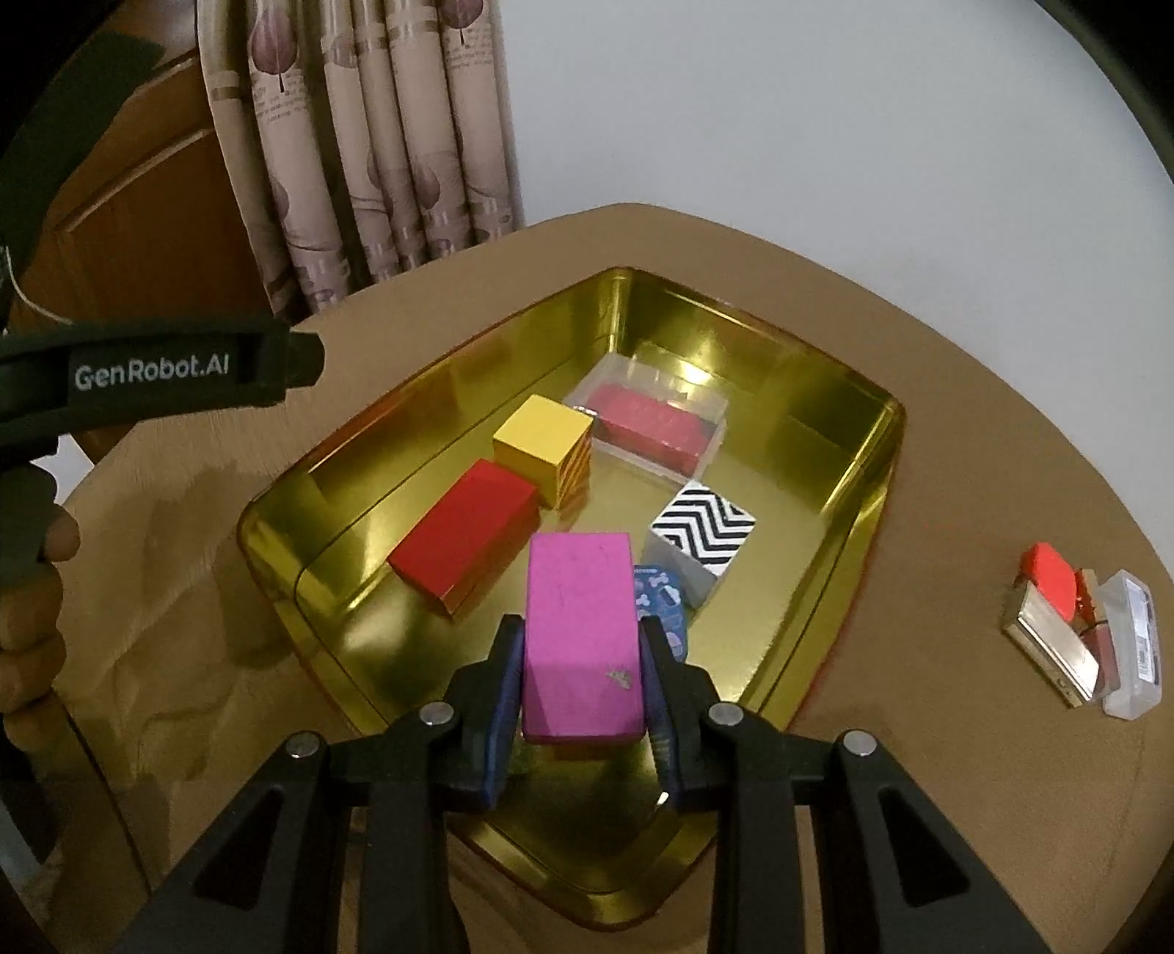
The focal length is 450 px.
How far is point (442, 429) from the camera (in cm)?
20.8
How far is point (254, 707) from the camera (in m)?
0.141
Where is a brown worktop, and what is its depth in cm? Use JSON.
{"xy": [918, 412], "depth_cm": 23.8}
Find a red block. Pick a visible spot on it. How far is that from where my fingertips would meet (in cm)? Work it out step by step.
Where the fingertips would meet: pixel (589, 612), depth ≈ 12.9 cm
Red block: pixel (463, 540), depth ≈ 16.9 cm
Ahead = object depth - fingertip depth = 16.9 - 12.9 = 4.0 cm
Right of the fingertips ≈ -4.9 cm
Down from the fingertips ≈ -1.6 cm
Straight-line distance = sqrt(ahead^2 + right^2 + down^2) = sqrt(4.0^2 + (-4.9)^2 + (-1.6)^2) = 6.5 cm
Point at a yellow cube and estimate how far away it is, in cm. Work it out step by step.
Location: (544, 448)
Edges: (531, 483), (562, 404)
Apparent size = sqrt((562 - 531)^2 + (483 - 404)^2) = 85 px
Real size ≈ 3.6 cm
Distance = focal length * real size / apparent size = 450 * 3.6 / 85 = 19.1 cm
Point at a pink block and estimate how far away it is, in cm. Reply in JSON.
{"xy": [580, 632], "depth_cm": 11.1}
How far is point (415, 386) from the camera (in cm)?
18.5
